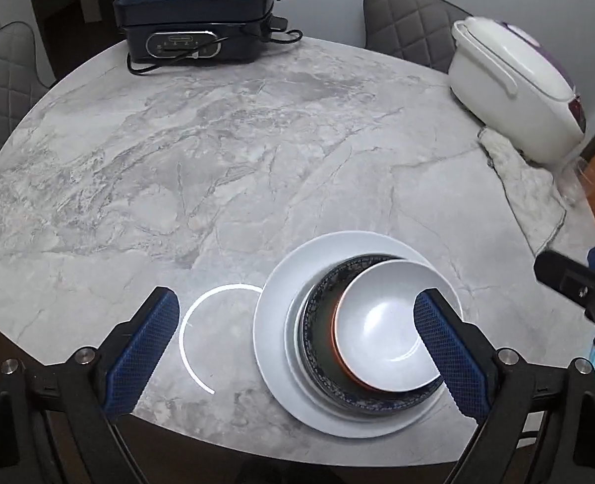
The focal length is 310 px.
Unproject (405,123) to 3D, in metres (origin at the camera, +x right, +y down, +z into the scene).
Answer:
(0.195, -0.207, 0.496)

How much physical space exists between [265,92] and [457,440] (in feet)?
1.945

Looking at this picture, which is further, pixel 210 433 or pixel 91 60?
pixel 91 60

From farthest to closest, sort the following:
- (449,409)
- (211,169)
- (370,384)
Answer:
1. (211,169)
2. (449,409)
3. (370,384)

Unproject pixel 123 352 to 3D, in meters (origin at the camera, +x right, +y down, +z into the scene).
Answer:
(-0.051, 0.034, 0.077)

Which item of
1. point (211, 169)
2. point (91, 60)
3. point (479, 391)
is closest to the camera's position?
point (479, 391)

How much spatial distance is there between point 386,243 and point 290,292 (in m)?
0.125

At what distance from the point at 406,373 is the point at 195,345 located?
0.665 ft

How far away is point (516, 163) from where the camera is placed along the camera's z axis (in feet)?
1.414

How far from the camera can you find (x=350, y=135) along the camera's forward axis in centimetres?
46.1

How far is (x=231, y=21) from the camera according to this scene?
437 millimetres

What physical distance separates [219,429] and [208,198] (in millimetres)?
271

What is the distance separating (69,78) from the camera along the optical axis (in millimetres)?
480

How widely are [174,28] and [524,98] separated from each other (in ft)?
2.158

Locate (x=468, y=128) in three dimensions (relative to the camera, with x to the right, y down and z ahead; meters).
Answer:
(0.351, -0.220, 0.523)

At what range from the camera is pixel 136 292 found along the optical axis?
30.6 centimetres

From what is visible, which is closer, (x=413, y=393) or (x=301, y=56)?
(x=413, y=393)

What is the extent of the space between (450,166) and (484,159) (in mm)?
102

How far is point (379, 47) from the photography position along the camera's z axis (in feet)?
2.783

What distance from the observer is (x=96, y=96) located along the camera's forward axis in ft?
1.488

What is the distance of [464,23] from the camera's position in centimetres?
44.0

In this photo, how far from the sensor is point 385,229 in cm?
38.3

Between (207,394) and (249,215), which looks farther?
(249,215)
